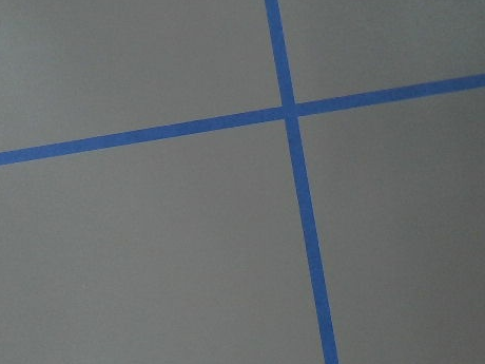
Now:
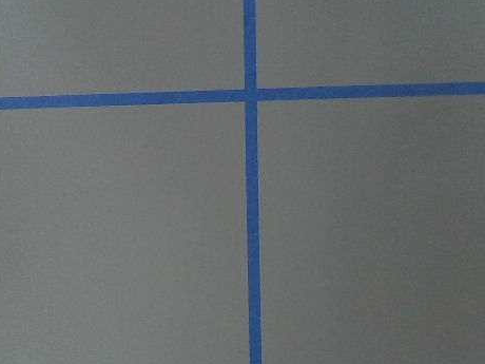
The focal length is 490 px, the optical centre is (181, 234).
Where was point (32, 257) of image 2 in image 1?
[75, 316]
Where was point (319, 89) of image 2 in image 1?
[363, 95]
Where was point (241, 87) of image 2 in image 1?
[279, 104]
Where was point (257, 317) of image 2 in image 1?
[332, 350]
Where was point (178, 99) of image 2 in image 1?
[213, 126]
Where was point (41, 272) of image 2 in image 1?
[87, 331]
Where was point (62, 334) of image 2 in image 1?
out of view
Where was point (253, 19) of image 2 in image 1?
[281, 33]
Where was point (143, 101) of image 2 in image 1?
[176, 133]
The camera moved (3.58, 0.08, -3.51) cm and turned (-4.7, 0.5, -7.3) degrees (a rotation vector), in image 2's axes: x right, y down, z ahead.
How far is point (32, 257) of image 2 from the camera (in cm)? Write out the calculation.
Match in image 1: (75, 316)
Lens distortion: small
With the camera's turn undone = (75, 316) rotated by (4.7, -0.5, 7.3) degrees = (65, 261)
Parallax in x = 65 − 32 = 33 px
Pixels from centre = 65 − 181 = -116 px
Depth = (focal length × move right − pixels from centre × move ahead) / parallax = (490 × 3.58 − (-116) × (-3.51)) / 33 = (1754.2 − 407.16) / 33 = 1347.04 / 33 = 40.8 cm
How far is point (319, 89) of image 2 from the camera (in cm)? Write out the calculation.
Match in image 1: (363, 95)
Lens distortion: small
With the camera's turn undone = (363, 95) rotated by (4.7, -0.5, 7.3) degrees = (382, 76)
Parallax in x = 382 − 319 = 63 px
Pixels from centre = 382 − 181 = 201 px
Depth = (focal length × move right − pixels from centre × move ahead) / parallax = (490 × 3.58 − 201 × (-3.51)) / 63 = (1754.2 − (-705.51)) / 63 = 2459.71 / 63 = 39.0 cm
